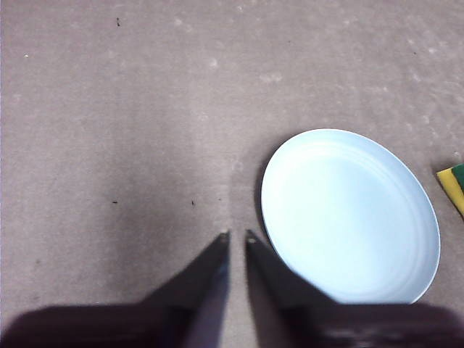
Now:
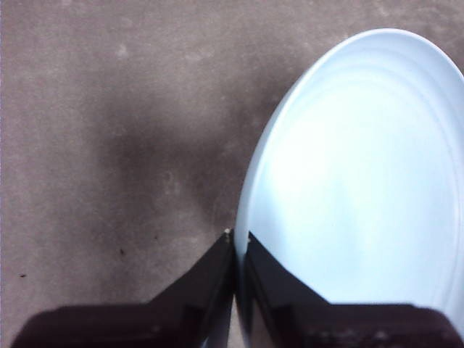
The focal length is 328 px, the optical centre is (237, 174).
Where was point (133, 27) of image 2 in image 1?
[223, 49]
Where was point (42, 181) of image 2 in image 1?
[140, 138]
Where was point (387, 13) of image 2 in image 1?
[420, 79]
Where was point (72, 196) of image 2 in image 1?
[161, 155]
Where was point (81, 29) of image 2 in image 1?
[185, 42]
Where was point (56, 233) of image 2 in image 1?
[144, 178]
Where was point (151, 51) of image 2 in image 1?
[234, 68]
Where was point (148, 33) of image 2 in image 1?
[234, 55]
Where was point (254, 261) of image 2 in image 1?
on the gripper
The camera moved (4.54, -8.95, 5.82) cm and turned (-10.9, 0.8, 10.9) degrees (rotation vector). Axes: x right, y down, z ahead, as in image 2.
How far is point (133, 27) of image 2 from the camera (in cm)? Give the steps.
Same point in image 1: (223, 49)
Lens distortion: small
Corrected for the turn = (223, 49) rotated by (10.9, -0.8, -10.9) degrees = (185, -23)
Shift in x = 185 - 133 = 52 px
Pixels from centre = 185 - 237 = -52 px
Depth = (focal length * move right - pixels from centre * move ahead) / shift = (328 * 4.54 - (-52) * 5.82) / 52 = (1489.12 - (-302.64)) / 52 = 1791.76 / 52 = 34.5 cm
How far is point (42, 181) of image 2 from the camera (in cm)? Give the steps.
Same point in image 1: (140, 138)
Lens distortion: small
Corrected for the turn = (140, 138) rotated by (10.9, -0.8, -10.9) degrees = (120, 93)
Shift in y = 93 - 181 = -88 px
Pixels from centre = 93 - 174 = -81 px
Depth = (focal length * move down - pixels from centre * move ahead) / shift = (328 * (-8.95) - (-81) * 5.82) / (-88) = (-2935.6 - (-471.42)) / (-88) = -2464.18 / (-88) = 28.0 cm
